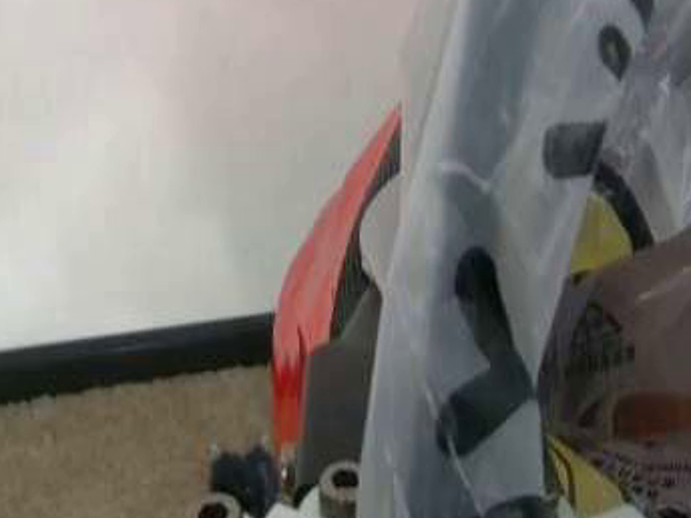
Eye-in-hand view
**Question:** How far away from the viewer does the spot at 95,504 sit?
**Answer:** The depth is 49.7 cm.

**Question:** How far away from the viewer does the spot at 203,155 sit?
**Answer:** The depth is 40.8 cm.

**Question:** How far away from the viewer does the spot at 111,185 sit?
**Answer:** The depth is 40.5 cm.

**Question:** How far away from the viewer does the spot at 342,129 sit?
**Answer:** The depth is 42.4 cm.

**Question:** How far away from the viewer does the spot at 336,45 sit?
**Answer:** The depth is 38.0 cm.

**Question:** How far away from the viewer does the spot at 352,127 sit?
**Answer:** The depth is 42.5 cm.

